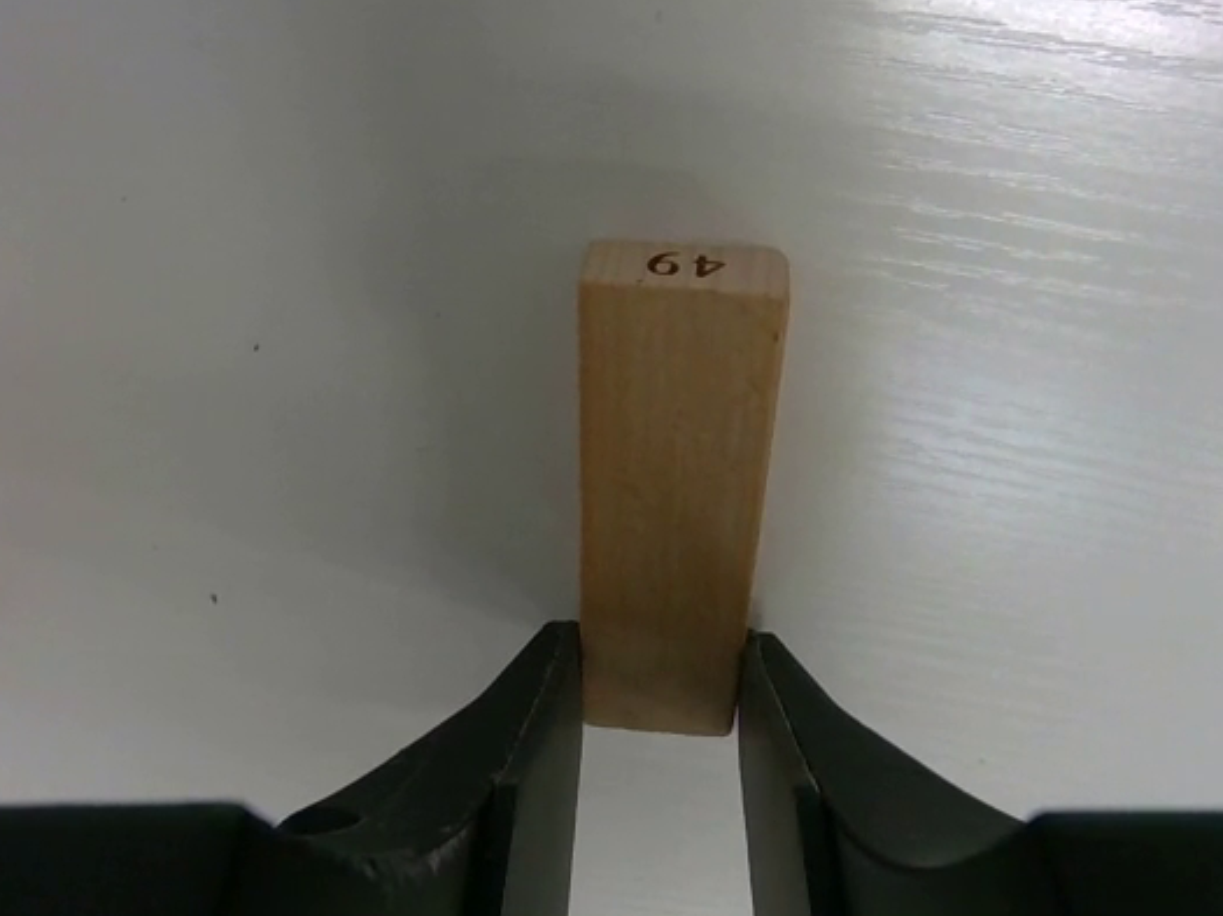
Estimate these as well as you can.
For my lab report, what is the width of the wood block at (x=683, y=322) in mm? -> 24 mm
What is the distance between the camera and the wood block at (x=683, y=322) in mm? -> 106 mm
